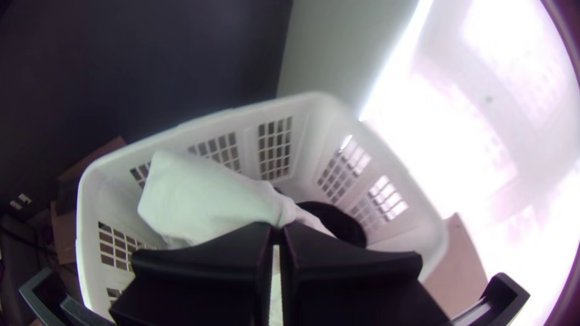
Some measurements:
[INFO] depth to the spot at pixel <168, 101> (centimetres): 84.0
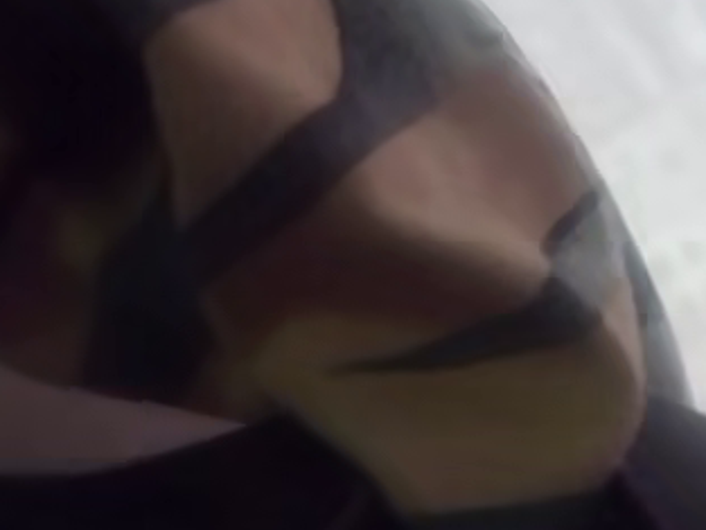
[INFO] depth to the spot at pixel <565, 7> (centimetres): 55.9
